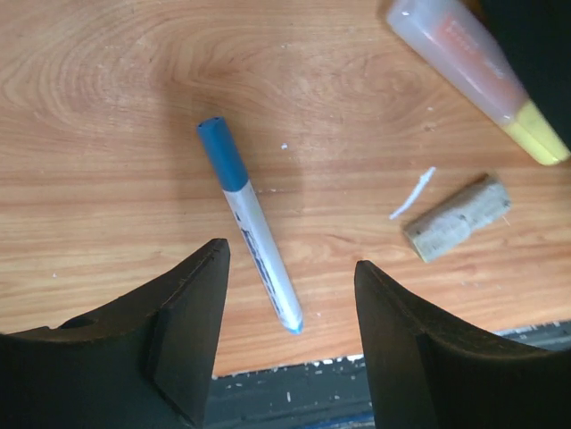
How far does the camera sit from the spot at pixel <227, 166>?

The depth is 16.4 cm.

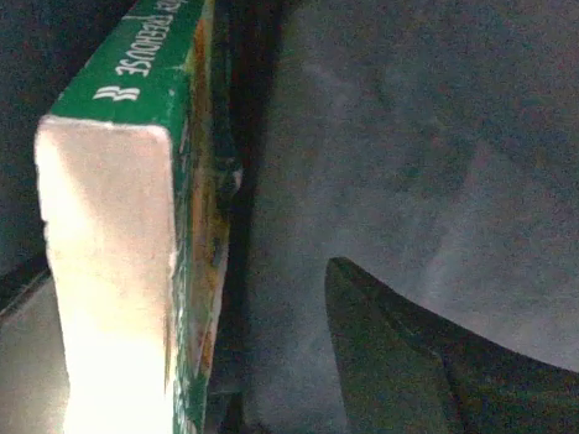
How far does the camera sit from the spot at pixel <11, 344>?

The depth is 8.0 cm.

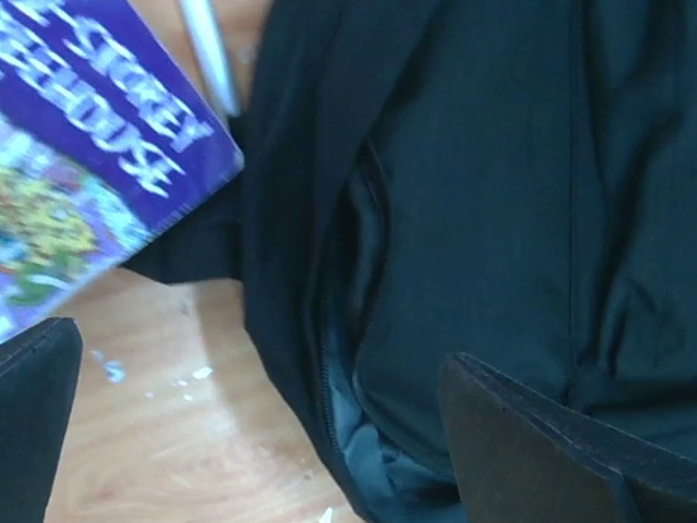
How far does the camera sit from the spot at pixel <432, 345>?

The depth is 28.8 cm.

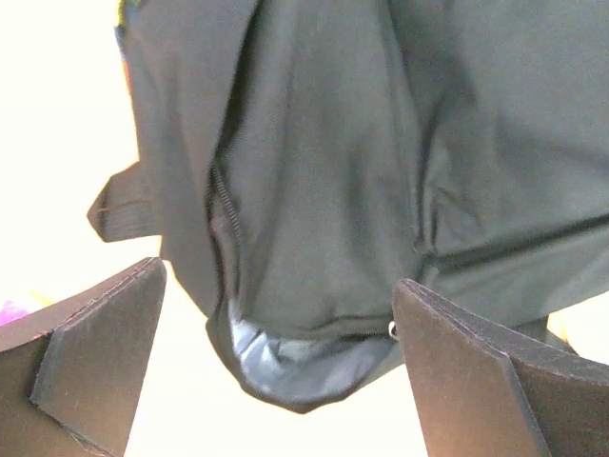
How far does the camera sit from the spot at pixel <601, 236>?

The depth is 31.5 cm.

